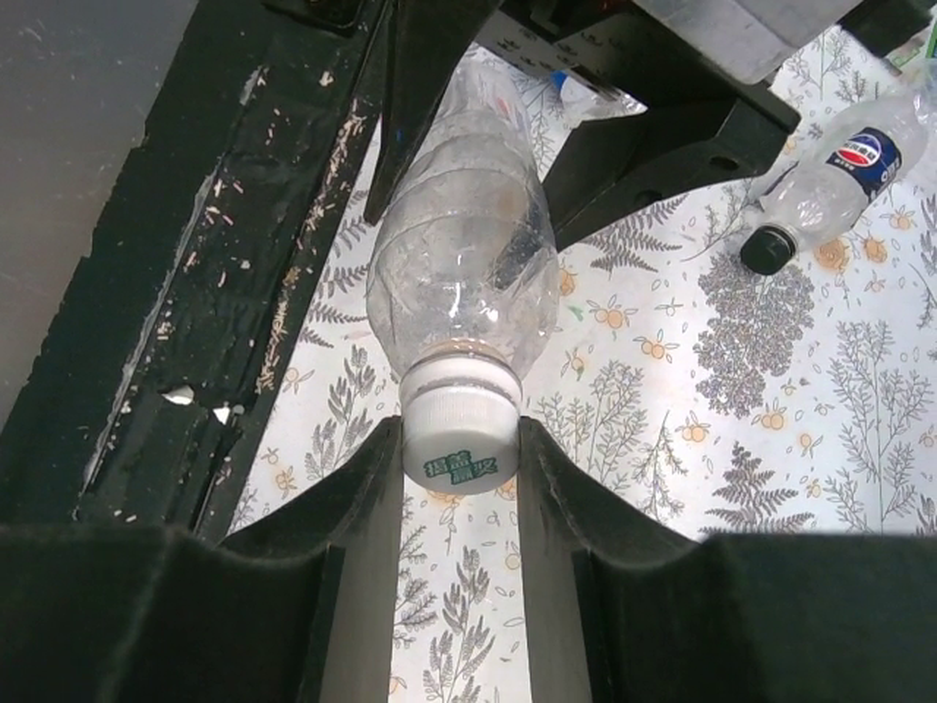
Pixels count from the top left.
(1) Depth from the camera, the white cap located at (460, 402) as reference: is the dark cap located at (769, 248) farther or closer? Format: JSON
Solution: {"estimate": "farther"}
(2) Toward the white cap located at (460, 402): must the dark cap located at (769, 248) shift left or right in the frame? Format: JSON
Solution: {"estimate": "left"}
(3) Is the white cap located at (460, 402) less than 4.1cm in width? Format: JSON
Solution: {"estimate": true}
